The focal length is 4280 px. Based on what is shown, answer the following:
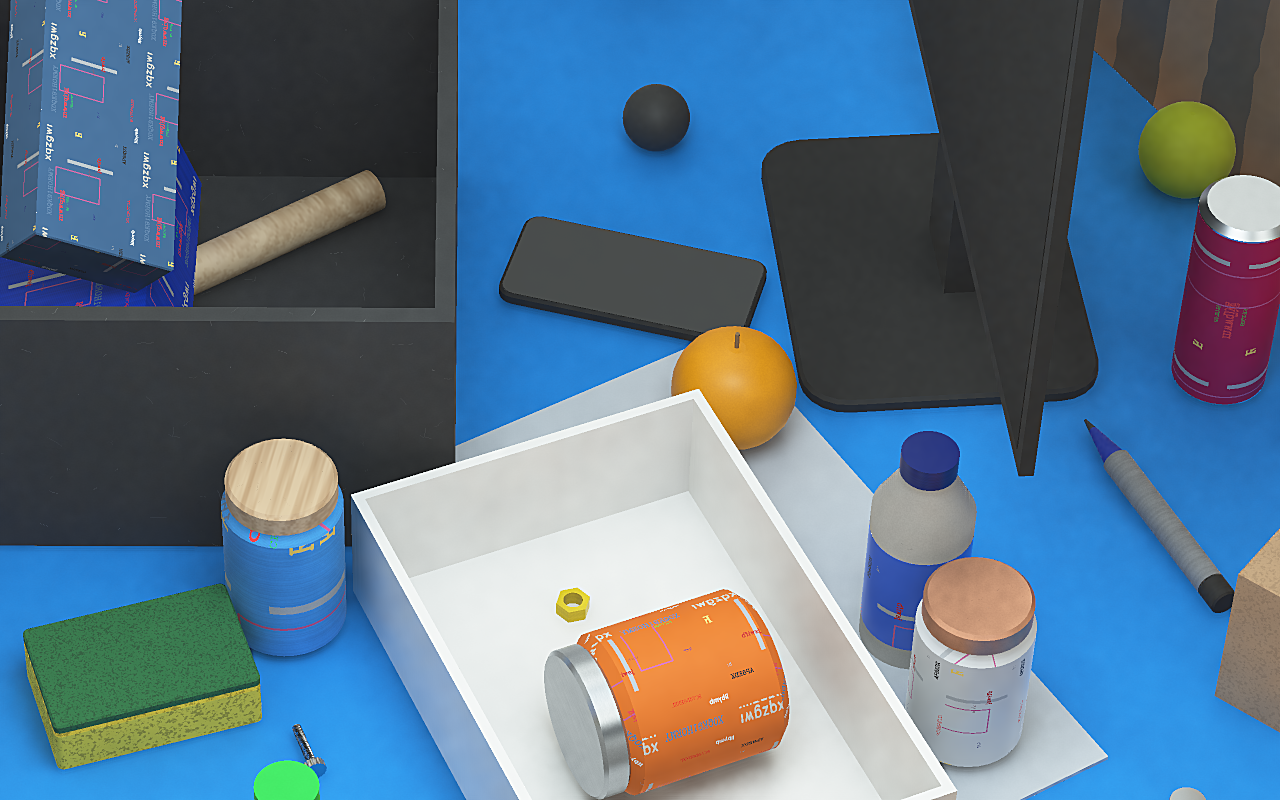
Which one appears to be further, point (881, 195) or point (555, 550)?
point (881, 195)

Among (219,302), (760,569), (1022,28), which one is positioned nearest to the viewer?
(1022,28)

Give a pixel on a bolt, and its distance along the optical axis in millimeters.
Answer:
(308, 753), 2193 millimeters

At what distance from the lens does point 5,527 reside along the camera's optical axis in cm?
228.4

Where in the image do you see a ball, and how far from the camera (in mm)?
(1186,149), 2478 mm

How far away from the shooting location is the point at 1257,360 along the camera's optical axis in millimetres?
2376

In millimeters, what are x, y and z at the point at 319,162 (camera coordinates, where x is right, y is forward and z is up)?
(-187, 2493, 138)

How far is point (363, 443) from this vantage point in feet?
7.363

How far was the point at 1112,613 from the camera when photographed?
2.288 metres

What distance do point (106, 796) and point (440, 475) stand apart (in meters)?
0.240

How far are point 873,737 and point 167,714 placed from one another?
1.183 ft

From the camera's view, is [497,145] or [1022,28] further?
[497,145]

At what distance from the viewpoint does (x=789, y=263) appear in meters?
2.455

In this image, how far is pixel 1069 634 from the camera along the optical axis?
227.7 centimetres

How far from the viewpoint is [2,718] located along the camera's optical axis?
2.213m

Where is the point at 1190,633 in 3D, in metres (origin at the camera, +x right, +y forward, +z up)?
(0.293, 2.280, -0.124)

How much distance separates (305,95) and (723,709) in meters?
0.512

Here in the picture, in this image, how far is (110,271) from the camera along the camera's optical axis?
2.276 meters

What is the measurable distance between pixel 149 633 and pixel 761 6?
2.111ft
